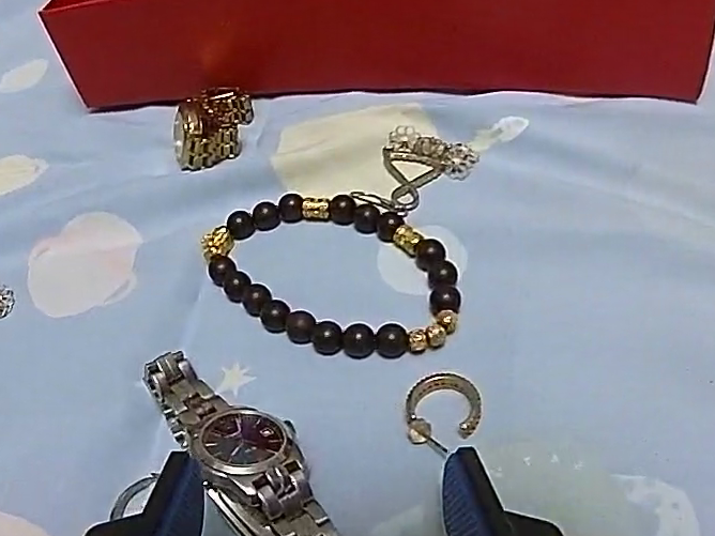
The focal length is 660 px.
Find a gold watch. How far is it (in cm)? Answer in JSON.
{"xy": [212, 125], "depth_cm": 21.7}
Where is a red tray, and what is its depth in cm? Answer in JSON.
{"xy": [383, 48], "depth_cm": 20.7}
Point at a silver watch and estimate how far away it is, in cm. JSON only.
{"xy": [260, 465], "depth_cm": 14.0}
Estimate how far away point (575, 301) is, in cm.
15.8
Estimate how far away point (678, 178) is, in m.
0.175
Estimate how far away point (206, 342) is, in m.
0.173
